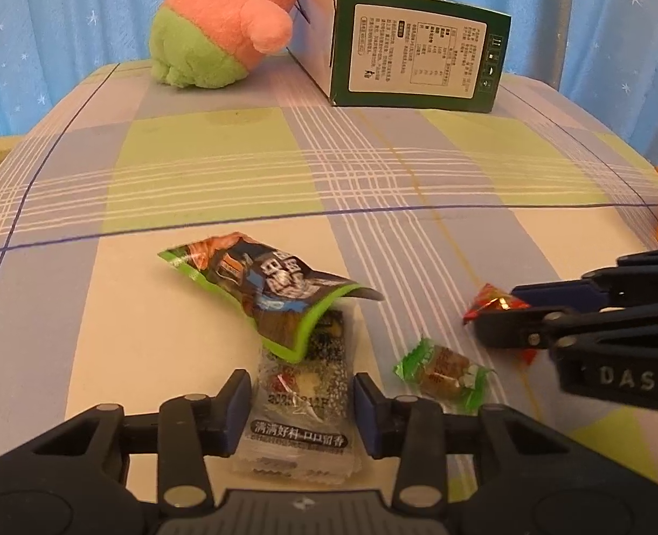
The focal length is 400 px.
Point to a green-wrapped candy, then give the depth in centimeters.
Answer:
[443,374], 16.9 centimeters

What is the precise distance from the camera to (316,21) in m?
0.39

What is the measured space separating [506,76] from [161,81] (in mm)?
559

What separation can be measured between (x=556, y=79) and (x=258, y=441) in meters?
0.80

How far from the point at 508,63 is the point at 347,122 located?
549 mm

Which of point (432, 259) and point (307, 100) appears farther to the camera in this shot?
point (307, 100)

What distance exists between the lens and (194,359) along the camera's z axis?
0.18 meters

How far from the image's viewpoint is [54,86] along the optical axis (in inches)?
29.41

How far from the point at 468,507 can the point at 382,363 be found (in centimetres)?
13.0

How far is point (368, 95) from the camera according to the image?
387 mm

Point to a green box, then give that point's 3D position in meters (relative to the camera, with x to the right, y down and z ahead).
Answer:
(415, 61), at (0.092, -0.213, 0.372)

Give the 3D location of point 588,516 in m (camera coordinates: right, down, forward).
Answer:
(0.044, 0.040, 0.047)

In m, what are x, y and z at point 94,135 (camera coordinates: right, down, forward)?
(-0.219, -0.128, 0.321)

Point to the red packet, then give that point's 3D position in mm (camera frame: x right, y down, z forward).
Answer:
(491, 300), at (82, 16, 190)

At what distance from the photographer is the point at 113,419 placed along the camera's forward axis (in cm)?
8.1

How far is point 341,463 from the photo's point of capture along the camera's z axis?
0.13 meters

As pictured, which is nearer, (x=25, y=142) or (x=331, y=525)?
(x=331, y=525)

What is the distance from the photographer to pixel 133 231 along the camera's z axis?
232 millimetres

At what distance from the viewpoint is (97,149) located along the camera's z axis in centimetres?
30.1

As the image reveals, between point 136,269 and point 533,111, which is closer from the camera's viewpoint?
point 136,269
